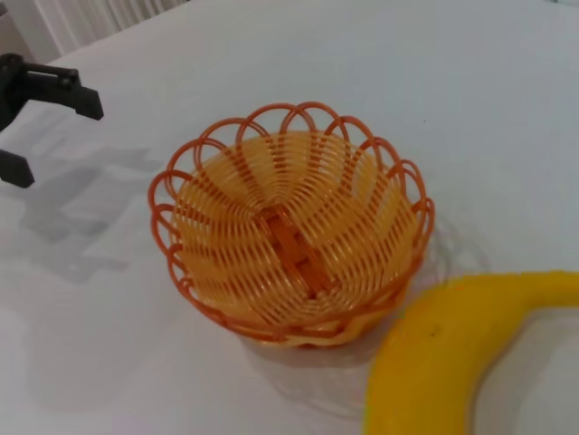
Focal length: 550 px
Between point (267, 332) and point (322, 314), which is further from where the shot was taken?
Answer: point (322, 314)
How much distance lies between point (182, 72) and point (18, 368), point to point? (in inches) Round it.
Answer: approximately 13in
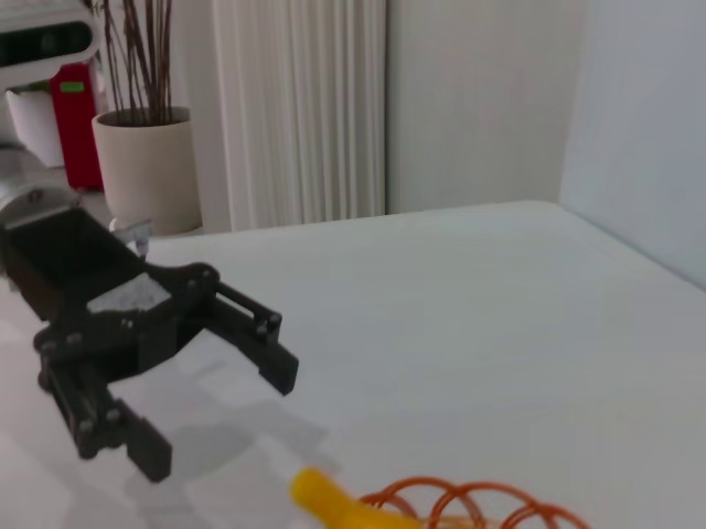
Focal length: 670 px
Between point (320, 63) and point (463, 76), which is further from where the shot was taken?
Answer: point (320, 63)
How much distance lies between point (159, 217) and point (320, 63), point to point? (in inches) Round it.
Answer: approximately 35in
